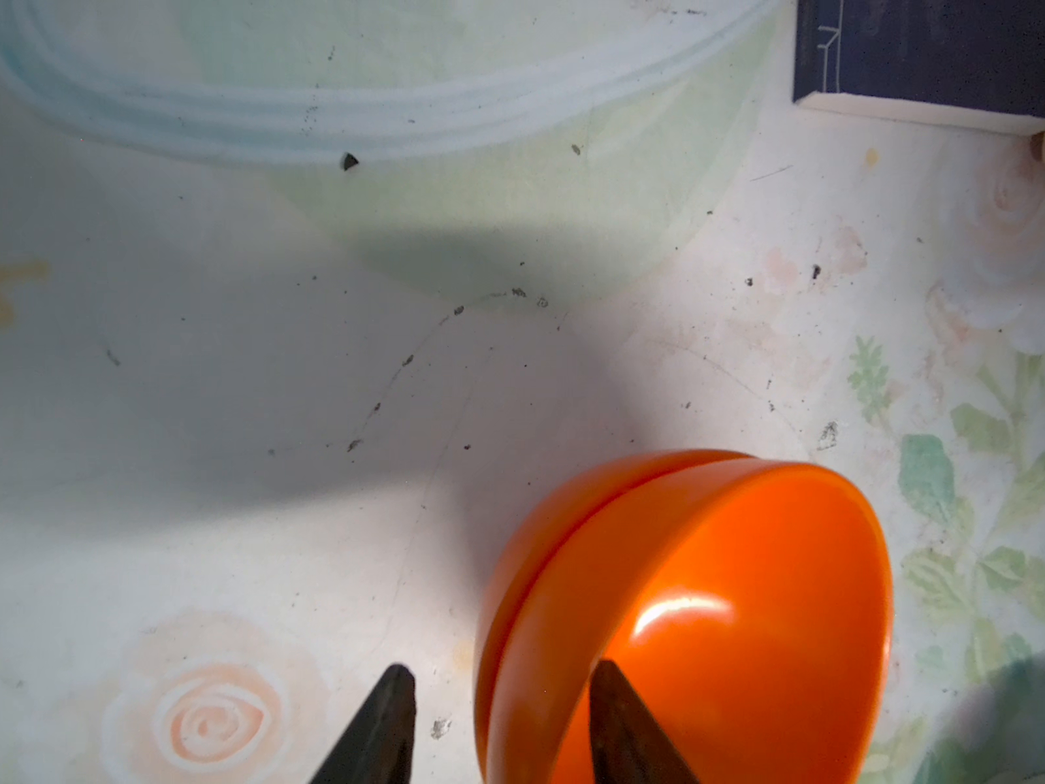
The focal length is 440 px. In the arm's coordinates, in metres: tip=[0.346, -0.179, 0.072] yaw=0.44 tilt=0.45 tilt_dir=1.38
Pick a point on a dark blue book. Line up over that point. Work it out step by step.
Dark blue book: at (969, 63)
Going straight down, the gripper lands at: (501, 668)
Offset right in the image ≈ 0.200 m
Offset up in the image ≈ 0.170 m
Image right, in the arm's axes = (cos(yaw), sin(yaw)) = (cos(0.44), sin(0.44)) = (0.905, 0.426)
Image up, in the arm's axes = (-sin(yaw), cos(yaw)) = (-0.426, 0.905)
Move = offset right × image right + offset up × image up = 0.200 × (0.905, 0.426) + 0.170 × (-0.426, 0.905) = (0.109, 0.239) m
New position = tip + move = (0.346, -0.179) + (0.109, 0.239) = (0.455, 0.060) m
Length of the move = √(0.109² + 0.239²) = 0.263 m
Lined up before moving (within 0.02 m)? 0.263 ≥ 0.02, so no
